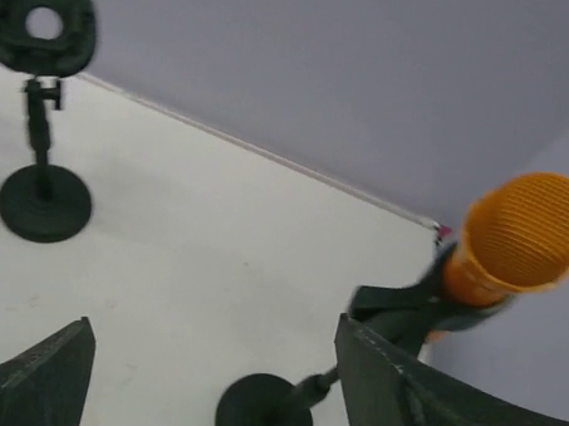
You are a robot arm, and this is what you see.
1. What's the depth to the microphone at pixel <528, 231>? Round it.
20 cm
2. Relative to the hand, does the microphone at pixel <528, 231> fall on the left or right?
right
